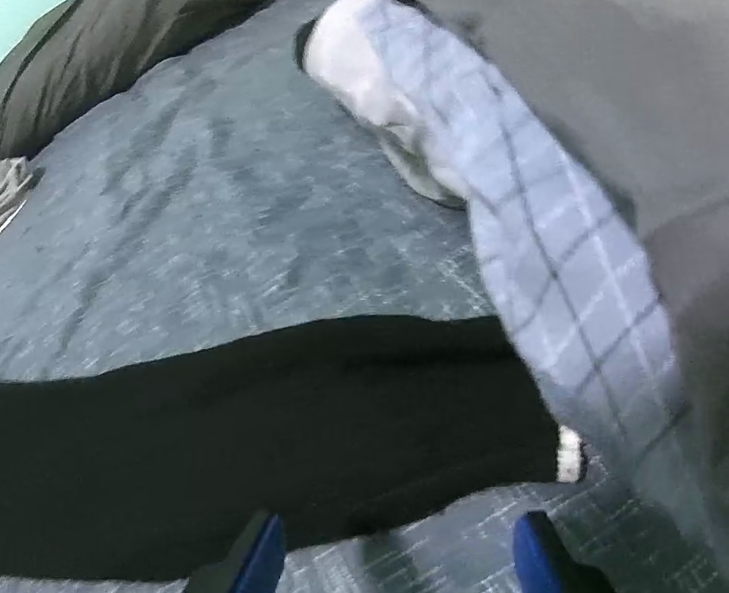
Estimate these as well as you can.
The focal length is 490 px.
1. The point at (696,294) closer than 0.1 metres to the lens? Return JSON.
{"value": true}
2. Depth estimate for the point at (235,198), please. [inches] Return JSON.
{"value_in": 13.1}
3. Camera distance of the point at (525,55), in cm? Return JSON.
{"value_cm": 7.7}
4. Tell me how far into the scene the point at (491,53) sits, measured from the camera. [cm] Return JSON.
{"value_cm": 8.6}
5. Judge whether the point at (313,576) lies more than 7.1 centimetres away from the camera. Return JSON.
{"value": true}
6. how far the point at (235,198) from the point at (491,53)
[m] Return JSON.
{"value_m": 0.272}
